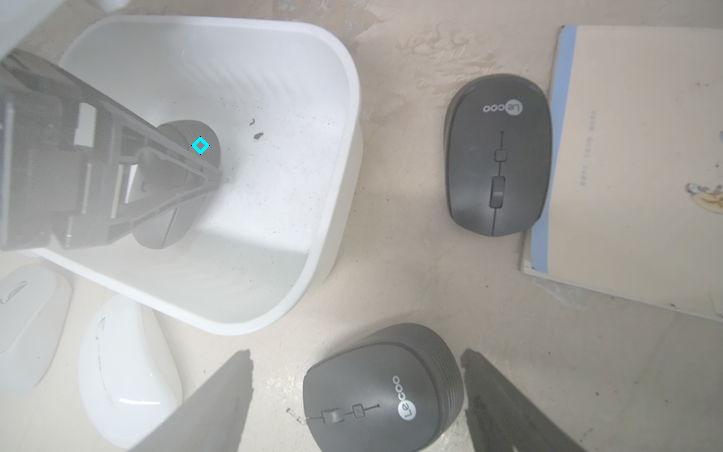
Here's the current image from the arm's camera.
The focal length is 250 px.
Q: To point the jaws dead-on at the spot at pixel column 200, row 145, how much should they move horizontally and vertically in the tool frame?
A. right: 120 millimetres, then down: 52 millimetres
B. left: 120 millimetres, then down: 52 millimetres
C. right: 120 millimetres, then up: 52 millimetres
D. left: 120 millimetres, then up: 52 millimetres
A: D.
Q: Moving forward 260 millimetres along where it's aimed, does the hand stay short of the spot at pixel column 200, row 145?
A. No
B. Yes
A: A.
